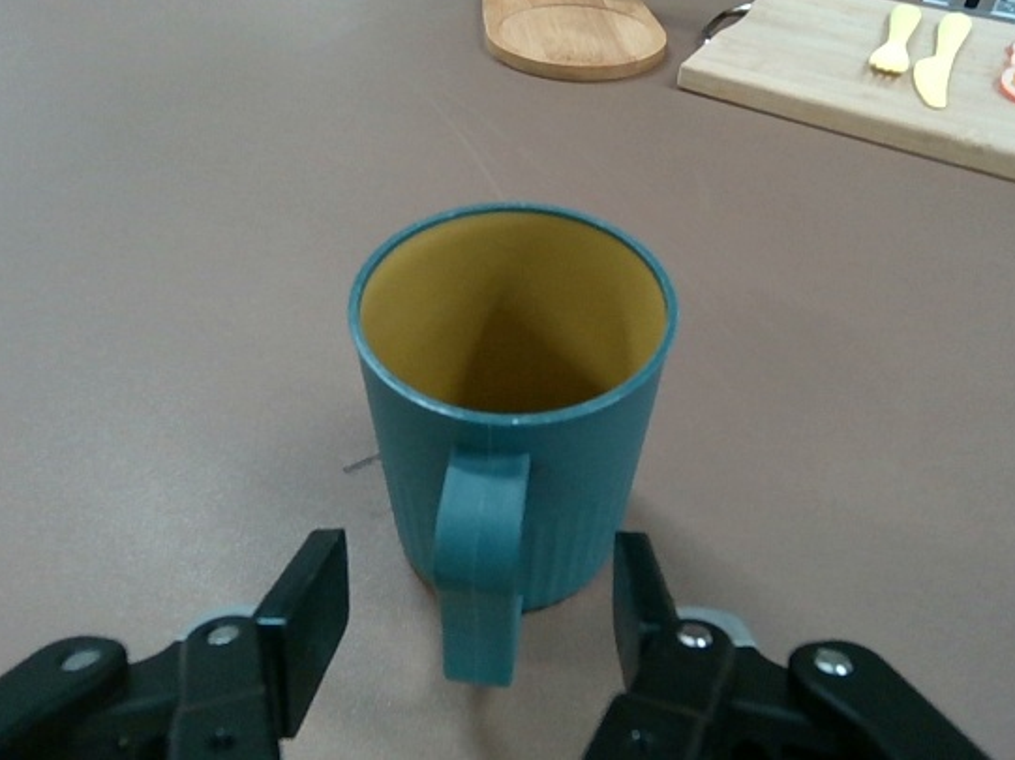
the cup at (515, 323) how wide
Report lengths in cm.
7 cm
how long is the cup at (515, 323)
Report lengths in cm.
12 cm
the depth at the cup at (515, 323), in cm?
24 cm
